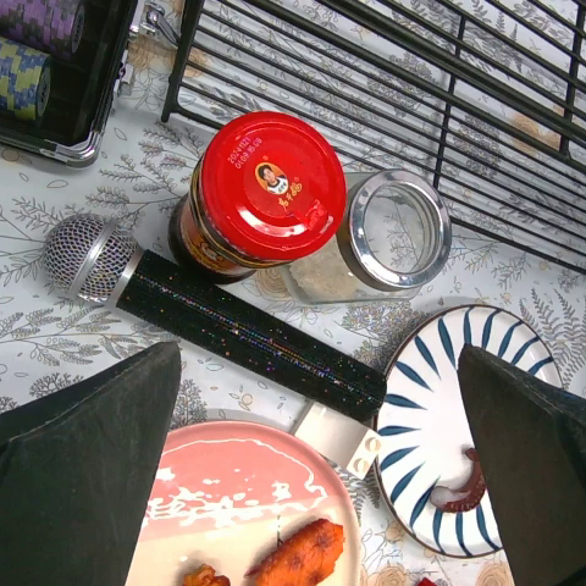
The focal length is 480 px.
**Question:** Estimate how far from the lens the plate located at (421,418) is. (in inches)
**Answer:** 14.9 inches

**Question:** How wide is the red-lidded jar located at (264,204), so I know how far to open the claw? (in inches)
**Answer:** 2.5 inches

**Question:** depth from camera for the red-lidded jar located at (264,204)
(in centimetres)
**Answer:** 20.2 centimetres

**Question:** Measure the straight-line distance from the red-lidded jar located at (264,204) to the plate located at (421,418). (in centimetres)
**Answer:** 24.4 centimetres

